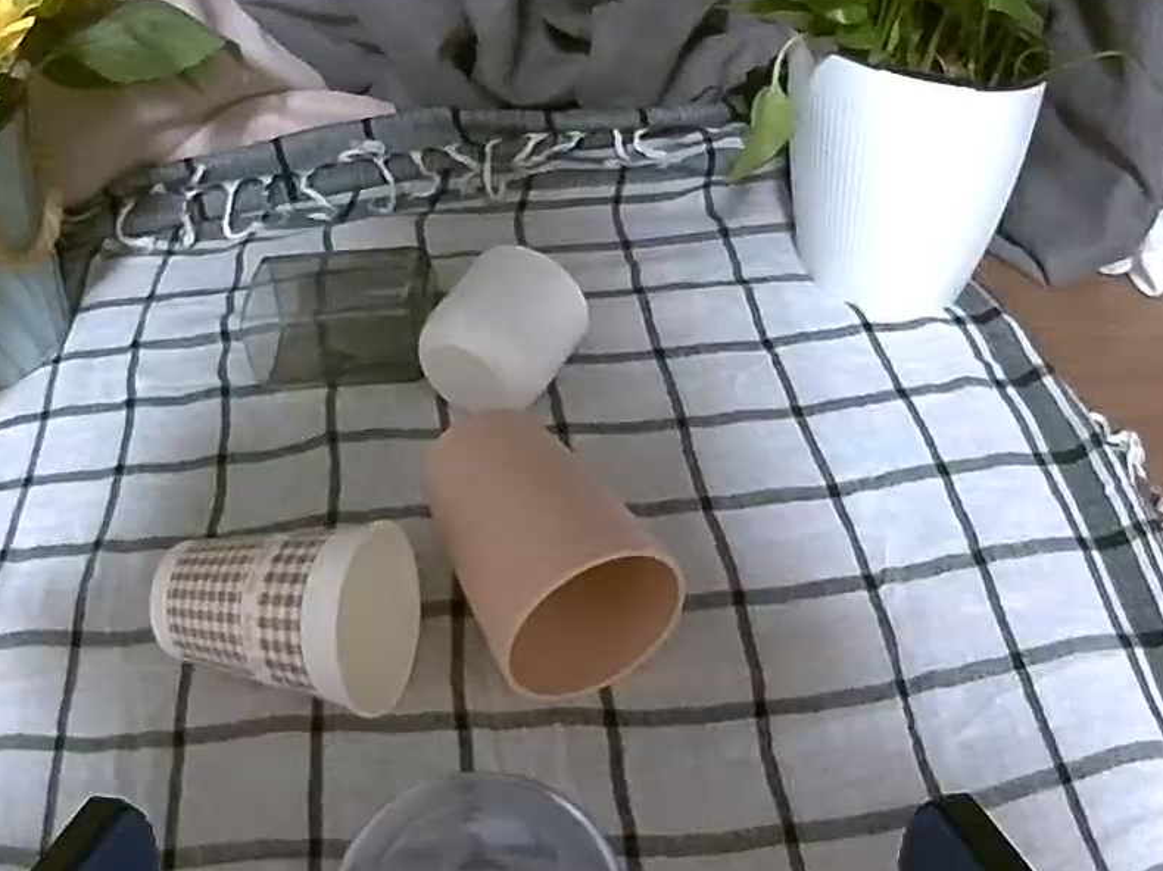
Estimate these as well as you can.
If you swept your gaze across the photo from one side edge to the other, which edge, left or right, should you start from to reach the checked cloth at <935, 584> as late as possible?
A) right
B) left
B
Should a rope on the checked cloth at <935, 584> be pulled rightwards to centre it in the frame?
A) yes
B) no
B
Which way, right or left, is the correct direction to pan the camera to centre the white plant pot at <901, 166>?
A) left
B) right
B
